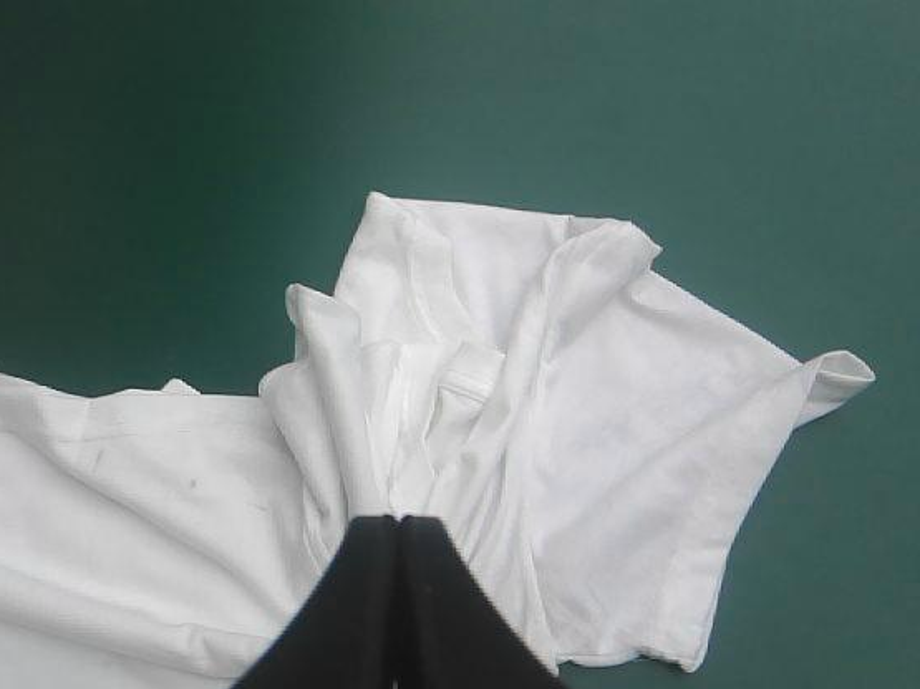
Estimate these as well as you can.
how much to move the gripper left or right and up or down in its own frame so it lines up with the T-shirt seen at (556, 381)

right: 8.3cm; down: 8.4cm

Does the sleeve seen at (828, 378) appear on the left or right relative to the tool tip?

right

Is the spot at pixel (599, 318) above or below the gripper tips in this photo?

above

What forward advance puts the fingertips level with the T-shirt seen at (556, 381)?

approximately 28.0cm

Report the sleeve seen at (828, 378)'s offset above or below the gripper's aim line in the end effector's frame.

down: 7.4cm

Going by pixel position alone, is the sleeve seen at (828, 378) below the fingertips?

no

